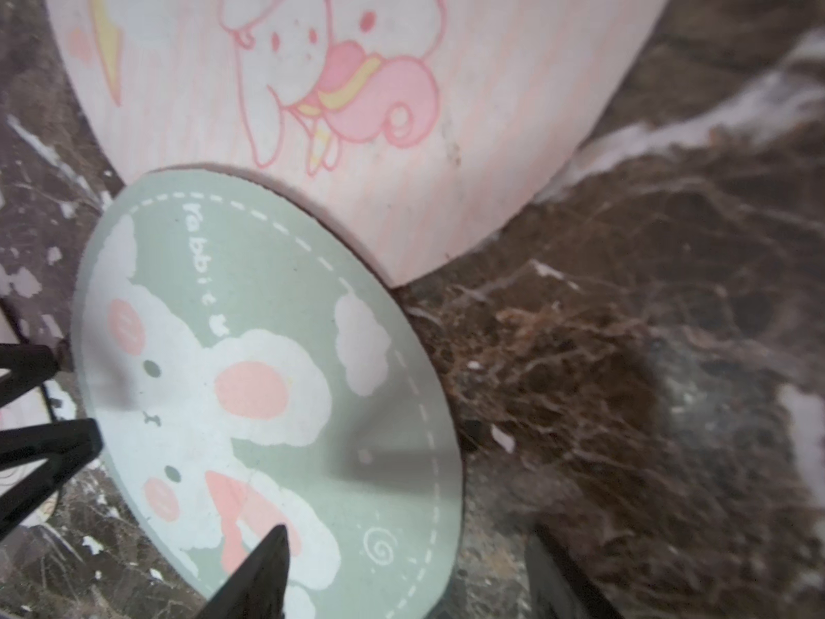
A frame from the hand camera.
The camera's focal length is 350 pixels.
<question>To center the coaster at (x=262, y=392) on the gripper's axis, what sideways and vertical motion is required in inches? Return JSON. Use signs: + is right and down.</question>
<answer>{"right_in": -2.2, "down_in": -0.4}</answer>
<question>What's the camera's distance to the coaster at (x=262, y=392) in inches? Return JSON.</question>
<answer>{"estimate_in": 4.8}</answer>
